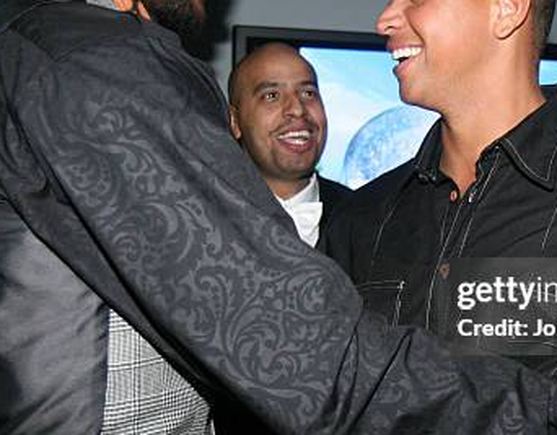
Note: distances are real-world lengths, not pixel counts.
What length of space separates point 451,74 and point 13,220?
3.27 feet

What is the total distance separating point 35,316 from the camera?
117 cm

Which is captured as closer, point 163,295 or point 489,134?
point 163,295

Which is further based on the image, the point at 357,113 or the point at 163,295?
the point at 357,113

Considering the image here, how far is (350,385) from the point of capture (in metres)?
1.02

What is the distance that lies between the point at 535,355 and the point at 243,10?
13.0ft

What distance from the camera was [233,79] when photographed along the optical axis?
3.62 m

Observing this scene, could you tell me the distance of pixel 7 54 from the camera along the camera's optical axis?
3.72 feet

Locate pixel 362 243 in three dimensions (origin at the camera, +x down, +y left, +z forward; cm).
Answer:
(6, -21, 186)

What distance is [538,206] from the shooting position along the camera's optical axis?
1.51 metres

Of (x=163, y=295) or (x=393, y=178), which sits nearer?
(x=163, y=295)

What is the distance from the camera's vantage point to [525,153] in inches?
61.4

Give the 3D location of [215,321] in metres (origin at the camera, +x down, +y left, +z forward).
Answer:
(0.14, 0.08, 1.03)

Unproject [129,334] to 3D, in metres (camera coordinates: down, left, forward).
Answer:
(0.18, 0.23, 1.23)

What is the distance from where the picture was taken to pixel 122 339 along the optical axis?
4.02 ft

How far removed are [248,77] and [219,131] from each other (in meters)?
2.40

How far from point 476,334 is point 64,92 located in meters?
0.92

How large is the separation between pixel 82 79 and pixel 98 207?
181mm

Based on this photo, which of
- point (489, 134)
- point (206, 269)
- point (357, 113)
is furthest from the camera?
point (357, 113)

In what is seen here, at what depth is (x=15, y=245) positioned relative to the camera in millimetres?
1159

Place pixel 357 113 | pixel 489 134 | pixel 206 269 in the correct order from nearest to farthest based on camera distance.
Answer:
1. pixel 206 269
2. pixel 489 134
3. pixel 357 113

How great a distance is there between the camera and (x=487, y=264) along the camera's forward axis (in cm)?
152

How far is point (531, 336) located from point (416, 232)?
0.38m
